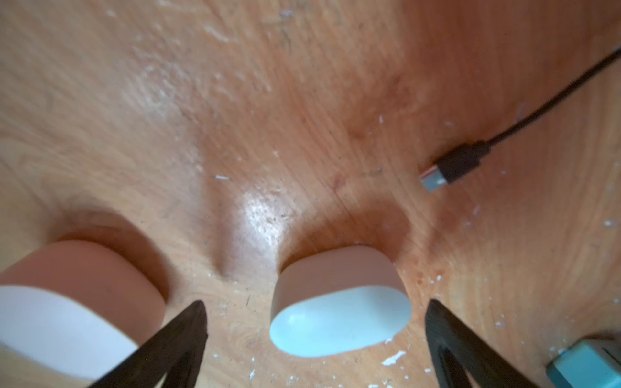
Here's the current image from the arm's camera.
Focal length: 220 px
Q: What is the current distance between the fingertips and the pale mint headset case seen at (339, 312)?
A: 0.016 m
